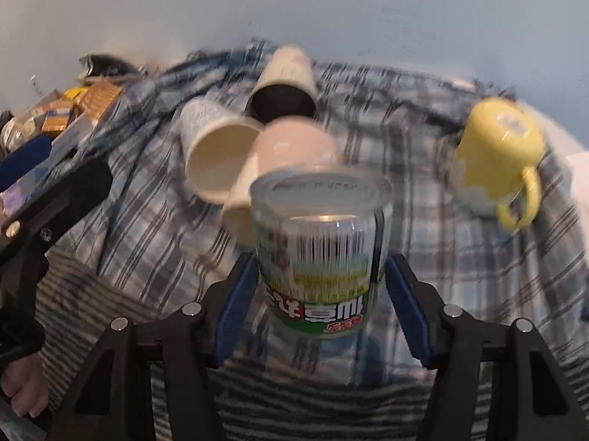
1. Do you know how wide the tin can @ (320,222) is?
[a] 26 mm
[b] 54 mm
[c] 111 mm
[b] 54 mm
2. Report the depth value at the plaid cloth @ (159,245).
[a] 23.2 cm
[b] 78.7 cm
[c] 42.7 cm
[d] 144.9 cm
[a] 23.2 cm
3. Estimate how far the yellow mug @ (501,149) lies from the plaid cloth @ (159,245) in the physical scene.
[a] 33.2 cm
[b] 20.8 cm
[a] 33.2 cm
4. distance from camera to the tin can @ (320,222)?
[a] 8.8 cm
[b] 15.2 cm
[a] 8.8 cm
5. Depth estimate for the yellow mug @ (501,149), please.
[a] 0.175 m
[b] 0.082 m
[a] 0.175 m
